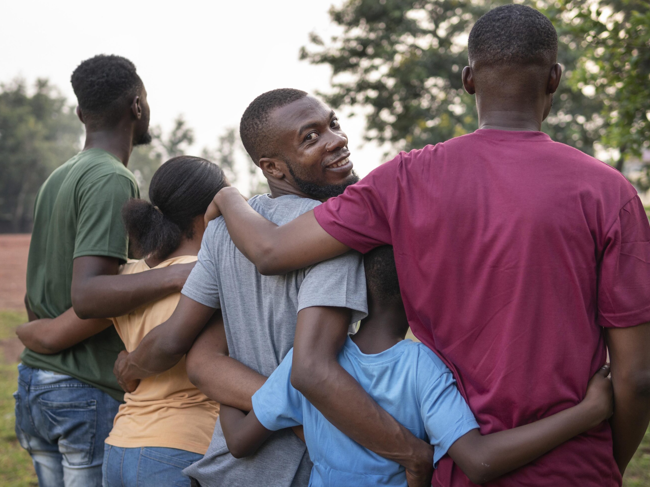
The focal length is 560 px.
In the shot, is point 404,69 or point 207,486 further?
point 404,69

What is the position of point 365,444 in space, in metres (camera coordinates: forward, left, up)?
(1.57, -0.11, -0.56)

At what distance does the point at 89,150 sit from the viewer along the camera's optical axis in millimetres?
2824

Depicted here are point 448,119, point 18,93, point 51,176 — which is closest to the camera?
point 51,176

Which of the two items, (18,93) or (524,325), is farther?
(18,93)

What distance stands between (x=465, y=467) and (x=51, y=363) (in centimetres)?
206

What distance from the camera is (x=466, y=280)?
4.97 feet

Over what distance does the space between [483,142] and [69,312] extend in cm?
203

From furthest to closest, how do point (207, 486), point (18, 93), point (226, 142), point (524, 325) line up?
point (226, 142) > point (18, 93) > point (207, 486) > point (524, 325)

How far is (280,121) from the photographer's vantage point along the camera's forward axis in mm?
1994

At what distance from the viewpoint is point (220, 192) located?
1984 mm

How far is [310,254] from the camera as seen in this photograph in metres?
1.65

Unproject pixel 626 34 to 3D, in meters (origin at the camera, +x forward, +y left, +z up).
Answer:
(3.81, -2.06, 1.43)

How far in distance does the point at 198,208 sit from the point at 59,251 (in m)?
0.83

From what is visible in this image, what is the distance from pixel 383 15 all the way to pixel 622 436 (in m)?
16.4

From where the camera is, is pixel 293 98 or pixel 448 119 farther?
pixel 448 119

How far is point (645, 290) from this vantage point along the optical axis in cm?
140

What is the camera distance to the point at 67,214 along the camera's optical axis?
2.66 meters

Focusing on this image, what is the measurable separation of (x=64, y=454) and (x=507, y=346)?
2.18m

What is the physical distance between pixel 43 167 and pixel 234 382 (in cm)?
5244

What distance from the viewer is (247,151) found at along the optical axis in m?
2.18

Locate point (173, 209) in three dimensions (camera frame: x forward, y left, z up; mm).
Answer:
(2391, 643, 147)

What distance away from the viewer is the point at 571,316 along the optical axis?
1429mm
